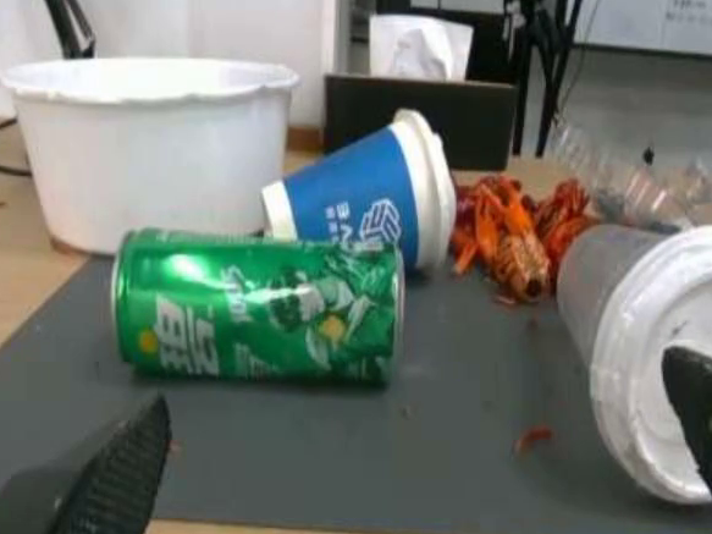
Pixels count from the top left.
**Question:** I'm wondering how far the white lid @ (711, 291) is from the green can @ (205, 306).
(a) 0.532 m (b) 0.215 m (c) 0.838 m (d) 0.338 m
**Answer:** b

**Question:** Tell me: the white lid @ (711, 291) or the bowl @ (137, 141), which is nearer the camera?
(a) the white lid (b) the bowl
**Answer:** a

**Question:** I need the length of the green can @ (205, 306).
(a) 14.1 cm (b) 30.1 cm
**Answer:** a

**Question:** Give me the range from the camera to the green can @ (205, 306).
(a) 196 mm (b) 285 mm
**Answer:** b

